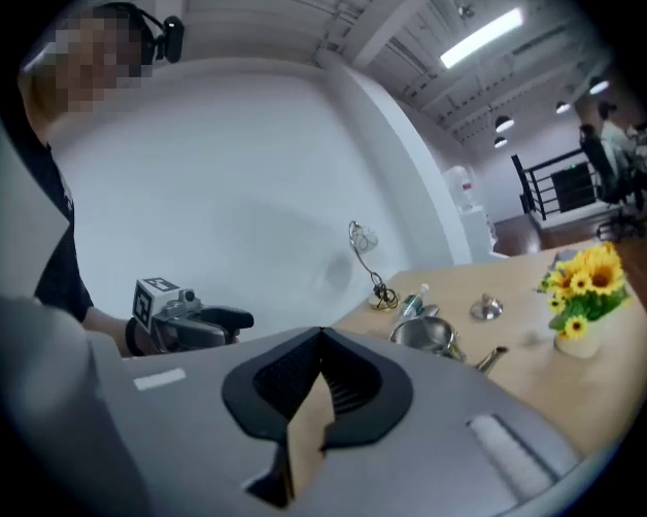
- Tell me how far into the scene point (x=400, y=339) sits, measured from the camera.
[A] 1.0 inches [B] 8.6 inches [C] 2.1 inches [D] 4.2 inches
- [B]
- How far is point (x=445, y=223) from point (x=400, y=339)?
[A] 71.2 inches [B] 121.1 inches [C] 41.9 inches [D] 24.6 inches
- [C]
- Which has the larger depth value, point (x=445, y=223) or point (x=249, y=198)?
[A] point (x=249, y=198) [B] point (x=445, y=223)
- [B]
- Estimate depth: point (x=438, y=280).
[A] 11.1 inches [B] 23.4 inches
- [B]
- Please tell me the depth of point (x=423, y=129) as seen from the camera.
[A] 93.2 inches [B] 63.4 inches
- [A]
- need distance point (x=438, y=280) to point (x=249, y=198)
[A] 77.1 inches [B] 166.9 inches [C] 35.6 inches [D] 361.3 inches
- [C]
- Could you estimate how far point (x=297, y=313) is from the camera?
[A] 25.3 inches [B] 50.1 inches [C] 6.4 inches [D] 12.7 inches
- [A]
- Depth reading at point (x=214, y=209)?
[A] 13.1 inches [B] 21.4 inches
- [B]
